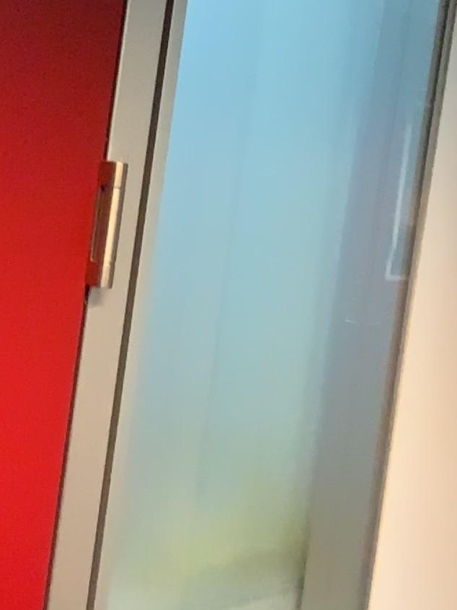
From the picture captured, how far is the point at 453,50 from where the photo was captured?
1465mm

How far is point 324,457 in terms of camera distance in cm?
157

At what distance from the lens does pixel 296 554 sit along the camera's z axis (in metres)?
1.62

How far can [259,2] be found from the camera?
4.35 ft

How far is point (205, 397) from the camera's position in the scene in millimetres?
1408

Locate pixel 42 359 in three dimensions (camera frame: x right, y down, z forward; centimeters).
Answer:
(-17, 5, 108)

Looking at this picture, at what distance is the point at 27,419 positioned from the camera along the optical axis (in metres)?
1.09

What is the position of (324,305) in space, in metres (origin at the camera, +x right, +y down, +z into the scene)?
(0.13, 0.00, 1.57)

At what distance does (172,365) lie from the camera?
4.44 feet

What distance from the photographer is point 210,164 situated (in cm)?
131

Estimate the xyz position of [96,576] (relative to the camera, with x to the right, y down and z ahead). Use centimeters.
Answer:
(-13, 27, 120)

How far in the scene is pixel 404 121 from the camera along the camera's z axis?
146 cm
